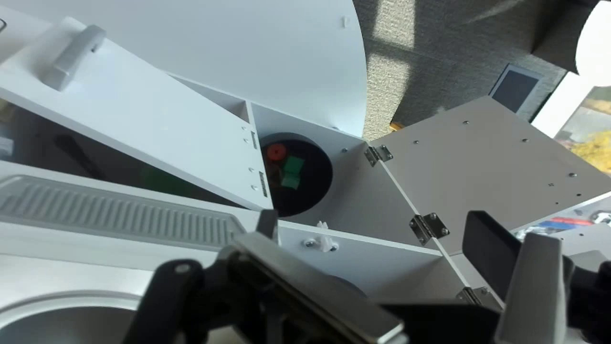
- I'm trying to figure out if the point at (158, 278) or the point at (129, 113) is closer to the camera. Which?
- The point at (158, 278)
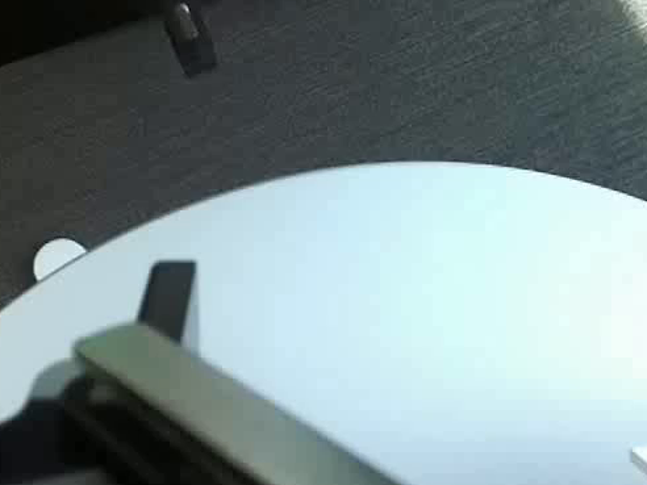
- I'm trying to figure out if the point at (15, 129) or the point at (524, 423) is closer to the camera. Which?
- The point at (524, 423)
